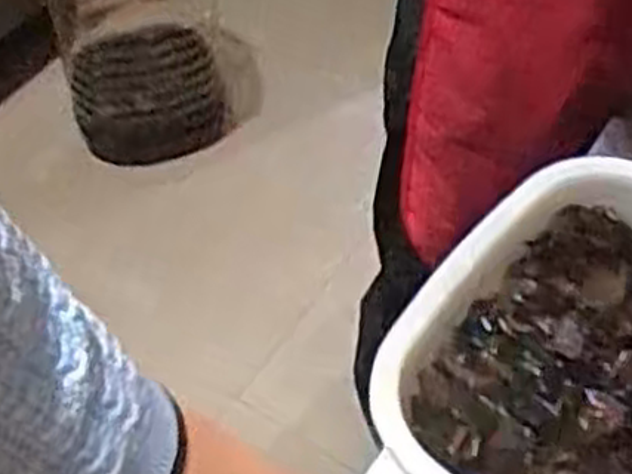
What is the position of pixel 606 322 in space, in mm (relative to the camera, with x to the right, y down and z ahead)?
(170, 50, 638)

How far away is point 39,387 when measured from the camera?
29.8cm

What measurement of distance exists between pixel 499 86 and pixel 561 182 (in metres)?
0.183

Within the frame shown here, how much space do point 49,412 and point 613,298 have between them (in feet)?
1.400

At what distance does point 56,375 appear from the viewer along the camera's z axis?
0.305 meters

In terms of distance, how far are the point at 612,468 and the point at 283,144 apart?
1338mm

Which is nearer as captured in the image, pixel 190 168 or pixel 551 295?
pixel 551 295

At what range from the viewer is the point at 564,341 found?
62.8 cm

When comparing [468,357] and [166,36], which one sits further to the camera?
[166,36]

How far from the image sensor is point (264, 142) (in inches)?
74.52

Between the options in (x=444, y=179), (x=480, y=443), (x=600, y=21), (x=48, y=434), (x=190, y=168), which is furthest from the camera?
(x=190, y=168)

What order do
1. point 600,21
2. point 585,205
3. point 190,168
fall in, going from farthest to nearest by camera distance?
point 190,168 → point 600,21 → point 585,205

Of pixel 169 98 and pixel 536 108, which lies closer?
pixel 536 108

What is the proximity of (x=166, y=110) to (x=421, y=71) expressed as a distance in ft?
3.130

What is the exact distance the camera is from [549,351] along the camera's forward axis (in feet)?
2.054

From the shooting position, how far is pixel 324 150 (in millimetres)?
1823

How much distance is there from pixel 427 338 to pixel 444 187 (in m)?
0.319

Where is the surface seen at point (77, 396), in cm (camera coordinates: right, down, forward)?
(-6.6, 4.4, 30.9)

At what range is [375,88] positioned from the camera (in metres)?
1.753

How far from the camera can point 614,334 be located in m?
0.634

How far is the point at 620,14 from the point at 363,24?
3.477ft

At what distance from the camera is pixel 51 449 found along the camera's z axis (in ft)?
0.988

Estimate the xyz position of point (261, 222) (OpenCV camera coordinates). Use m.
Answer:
(-0.094, -0.025, 1.896)
